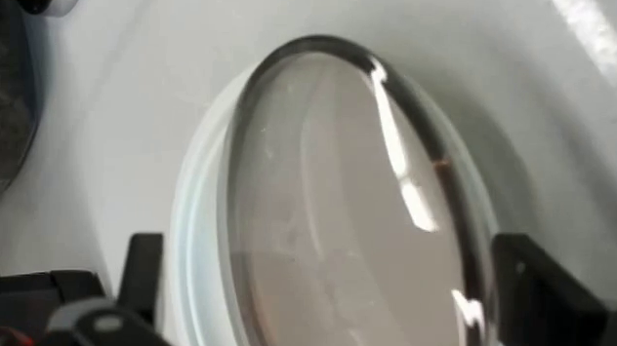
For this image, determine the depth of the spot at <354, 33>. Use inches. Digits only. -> 9.2
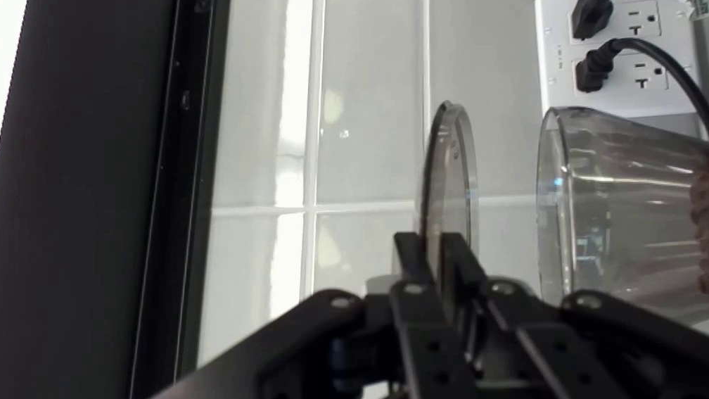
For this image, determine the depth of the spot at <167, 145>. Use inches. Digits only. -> 18.0
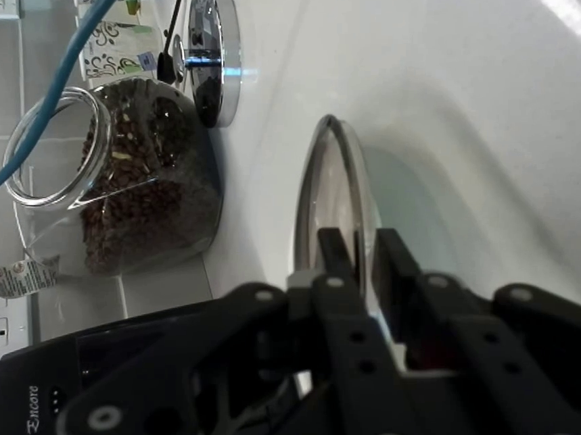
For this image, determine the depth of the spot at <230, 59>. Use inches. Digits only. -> 16.1
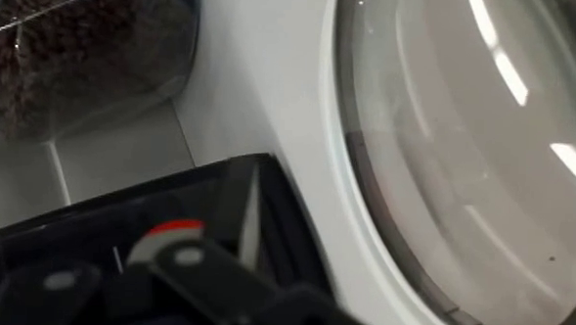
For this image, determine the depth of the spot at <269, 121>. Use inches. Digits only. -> 16.1
